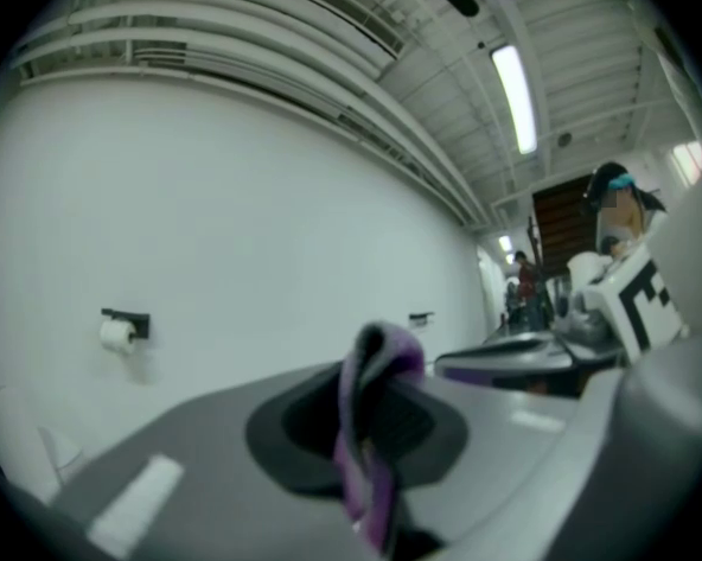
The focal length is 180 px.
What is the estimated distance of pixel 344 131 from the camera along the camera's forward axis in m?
1.108

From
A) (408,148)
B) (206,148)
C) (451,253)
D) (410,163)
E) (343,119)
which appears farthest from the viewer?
(451,253)

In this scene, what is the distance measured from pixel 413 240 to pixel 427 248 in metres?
0.273

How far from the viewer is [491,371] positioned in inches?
3.72

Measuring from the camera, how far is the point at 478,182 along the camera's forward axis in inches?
80.88

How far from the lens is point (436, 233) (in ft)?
6.579

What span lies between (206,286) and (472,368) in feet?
2.674

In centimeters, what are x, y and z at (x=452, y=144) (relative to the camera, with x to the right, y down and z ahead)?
(113.5, -151.3, 153.0)

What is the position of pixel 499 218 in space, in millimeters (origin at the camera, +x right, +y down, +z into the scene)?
(2703, -1102, 2587)

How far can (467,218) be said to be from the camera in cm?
267.3

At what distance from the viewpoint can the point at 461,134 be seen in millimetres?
1388

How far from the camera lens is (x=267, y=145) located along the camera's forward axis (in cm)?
82.9

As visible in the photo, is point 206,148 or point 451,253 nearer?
point 206,148

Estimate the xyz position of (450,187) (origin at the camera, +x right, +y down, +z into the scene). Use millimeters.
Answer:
(1175, -1090, 1808)

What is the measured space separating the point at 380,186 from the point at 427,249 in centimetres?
80.0

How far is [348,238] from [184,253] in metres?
0.854

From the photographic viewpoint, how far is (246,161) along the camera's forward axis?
2.444 ft

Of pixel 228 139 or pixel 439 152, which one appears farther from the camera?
pixel 439 152

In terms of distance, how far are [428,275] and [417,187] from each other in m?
1.114

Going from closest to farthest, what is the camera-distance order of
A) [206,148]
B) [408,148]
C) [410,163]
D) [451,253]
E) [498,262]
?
[206,148] → [408,148] → [410,163] → [451,253] → [498,262]

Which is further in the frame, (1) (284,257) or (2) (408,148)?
(2) (408,148)

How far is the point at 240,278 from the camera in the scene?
2.230 ft

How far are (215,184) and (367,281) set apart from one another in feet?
3.240
